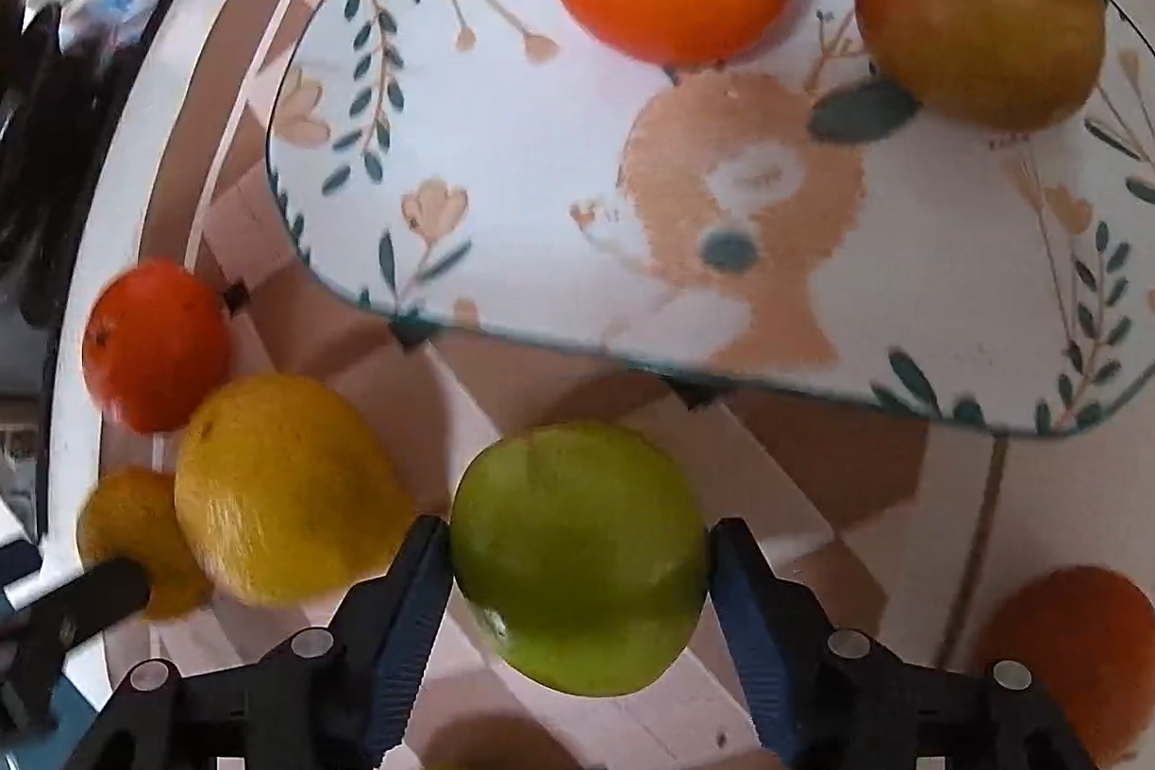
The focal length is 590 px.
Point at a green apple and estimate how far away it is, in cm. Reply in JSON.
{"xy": [578, 555], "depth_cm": 9.8}
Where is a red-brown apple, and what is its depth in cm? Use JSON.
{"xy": [978, 4], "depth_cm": 7.7}
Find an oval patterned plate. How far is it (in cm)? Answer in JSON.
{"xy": [489, 192], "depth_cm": 15.4}
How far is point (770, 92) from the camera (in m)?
0.135
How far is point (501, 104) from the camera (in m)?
0.156
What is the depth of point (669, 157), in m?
0.142
